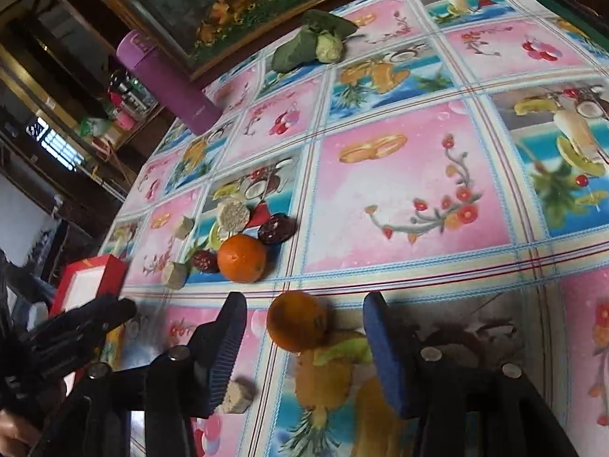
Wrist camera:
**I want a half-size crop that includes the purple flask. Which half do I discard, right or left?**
Right.

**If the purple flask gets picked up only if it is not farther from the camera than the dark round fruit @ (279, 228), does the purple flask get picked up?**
No.

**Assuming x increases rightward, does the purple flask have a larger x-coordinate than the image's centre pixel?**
No.

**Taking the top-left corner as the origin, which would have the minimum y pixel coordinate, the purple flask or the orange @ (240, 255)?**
The purple flask.

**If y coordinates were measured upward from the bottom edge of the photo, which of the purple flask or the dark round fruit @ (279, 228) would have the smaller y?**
The dark round fruit.

